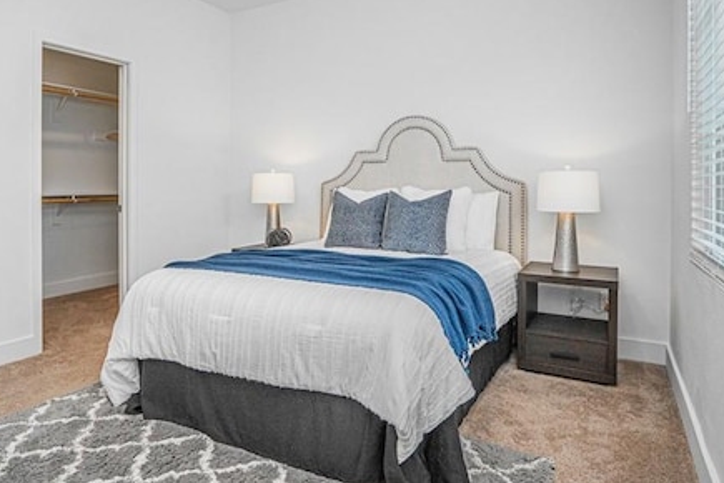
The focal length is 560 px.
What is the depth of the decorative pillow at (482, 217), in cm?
373.2
